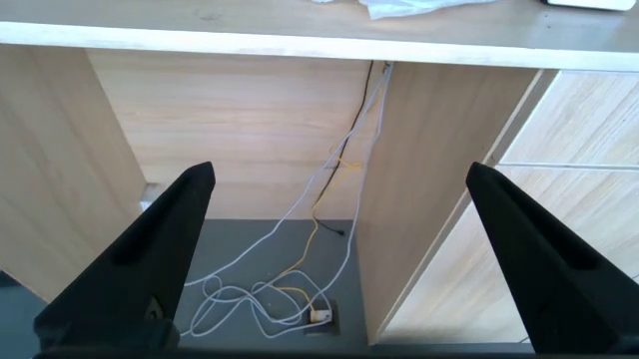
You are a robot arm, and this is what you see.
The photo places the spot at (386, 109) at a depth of 87.3 cm.
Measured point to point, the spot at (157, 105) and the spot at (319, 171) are 52.4 cm apart.
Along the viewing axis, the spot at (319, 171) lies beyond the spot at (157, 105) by 20.7 cm.
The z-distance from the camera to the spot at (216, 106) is 92.5 cm.
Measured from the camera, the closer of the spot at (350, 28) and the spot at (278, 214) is the spot at (350, 28).
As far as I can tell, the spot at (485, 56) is 29.4 cm from the camera.
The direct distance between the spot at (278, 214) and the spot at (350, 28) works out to 105.1 cm.
